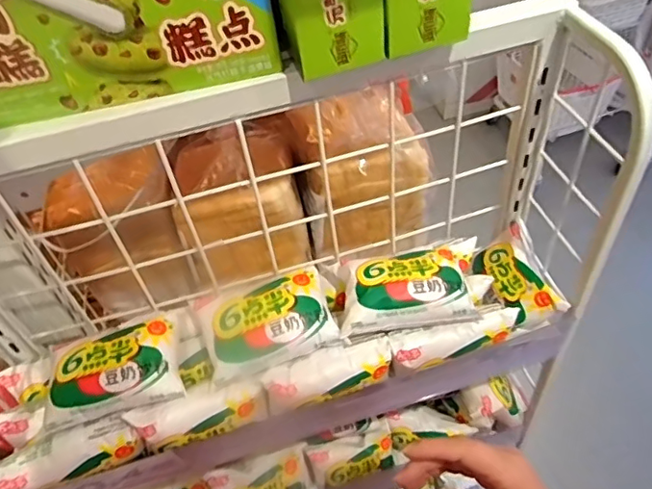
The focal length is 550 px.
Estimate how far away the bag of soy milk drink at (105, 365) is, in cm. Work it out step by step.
Endpoints: (44, 430), (174, 315)
Actual span ≈ 12.3 cm
Span in pixels = √((174 - 44)² + (430 - 315)²) = 174 px
Depth = focal length · actual span / span in pixels = 550 · 12.3 / 174 = 38.9 cm
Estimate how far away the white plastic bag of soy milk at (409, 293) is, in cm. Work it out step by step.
Endpoints: (341, 329), (477, 311)
Actual span ≈ 10.1 cm
Span in pixels = √((477 - 341)² + (329 - 311)²) = 137 px
Depth = focal length · actual span / span in pixels = 550 · 10.1 / 137 = 40.5 cm
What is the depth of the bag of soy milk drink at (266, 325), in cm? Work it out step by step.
Endpoints: (204, 341), (327, 303)
Actual span ≈ 9.4 cm
Span in pixels = √((327 - 204)² + (341 - 303)²) = 129 px
Depth = focal length · actual span / span in pixels = 550 · 9.4 / 129 = 40.1 cm
